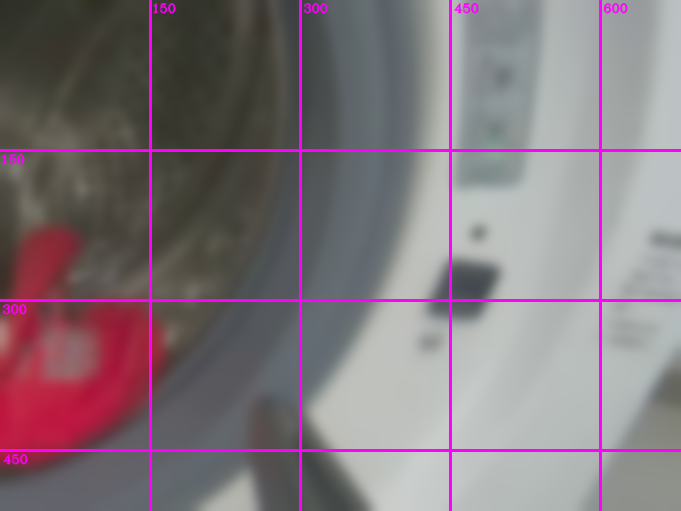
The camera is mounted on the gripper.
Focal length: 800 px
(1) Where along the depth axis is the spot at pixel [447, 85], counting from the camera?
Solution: Approximately 29.1 cm.
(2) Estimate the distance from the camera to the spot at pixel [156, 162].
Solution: Approximately 62.0 cm.
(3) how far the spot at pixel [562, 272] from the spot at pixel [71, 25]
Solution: Approximately 38.4 cm.
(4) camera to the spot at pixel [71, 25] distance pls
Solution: Approximately 55.1 cm.
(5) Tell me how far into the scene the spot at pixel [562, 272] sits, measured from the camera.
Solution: Approximately 33.3 cm.
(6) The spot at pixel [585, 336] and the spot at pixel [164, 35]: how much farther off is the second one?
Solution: Approximately 24.2 cm.
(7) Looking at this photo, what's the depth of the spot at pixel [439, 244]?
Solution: Approximately 31.6 cm.
